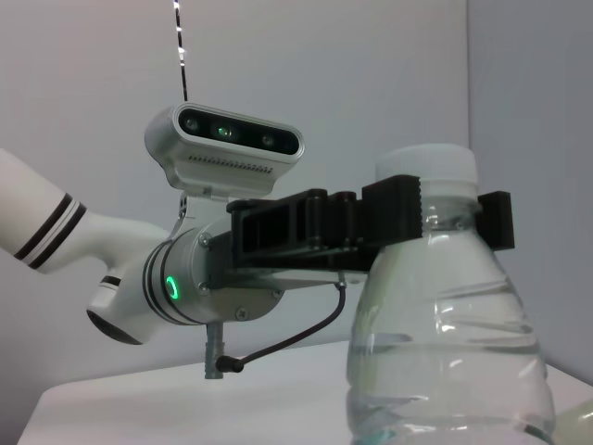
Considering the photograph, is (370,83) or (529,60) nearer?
(529,60)

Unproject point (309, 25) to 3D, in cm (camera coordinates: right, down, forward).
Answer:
(0.9, -26.6, 75.6)

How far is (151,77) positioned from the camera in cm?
71.4

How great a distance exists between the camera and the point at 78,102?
69.3 cm

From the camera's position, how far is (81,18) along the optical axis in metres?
0.683

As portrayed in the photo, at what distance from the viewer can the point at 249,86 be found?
74.7cm

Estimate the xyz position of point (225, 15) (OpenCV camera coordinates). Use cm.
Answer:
(-10.0, -26.9, 72.9)

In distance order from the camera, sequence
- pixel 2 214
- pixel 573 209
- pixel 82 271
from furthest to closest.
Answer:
pixel 82 271 → pixel 573 209 → pixel 2 214

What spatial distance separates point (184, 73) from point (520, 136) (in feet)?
1.424

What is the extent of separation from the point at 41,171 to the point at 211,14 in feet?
0.952

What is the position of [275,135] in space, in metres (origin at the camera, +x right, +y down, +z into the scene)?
(-0.015, -0.049, 0.311)

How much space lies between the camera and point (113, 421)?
61.3cm

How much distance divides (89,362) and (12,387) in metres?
0.094

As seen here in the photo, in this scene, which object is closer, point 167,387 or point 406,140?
point 167,387

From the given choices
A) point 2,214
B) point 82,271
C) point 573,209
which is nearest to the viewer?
point 2,214

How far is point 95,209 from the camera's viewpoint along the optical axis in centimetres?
71.5

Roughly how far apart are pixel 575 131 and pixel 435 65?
0.255m

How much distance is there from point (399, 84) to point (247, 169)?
53.9 cm

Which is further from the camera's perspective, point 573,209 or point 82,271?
point 82,271

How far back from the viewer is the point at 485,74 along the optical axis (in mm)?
781

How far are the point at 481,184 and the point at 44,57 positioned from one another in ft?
1.972

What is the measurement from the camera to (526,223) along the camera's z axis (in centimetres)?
71.8

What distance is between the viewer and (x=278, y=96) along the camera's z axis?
0.758 m
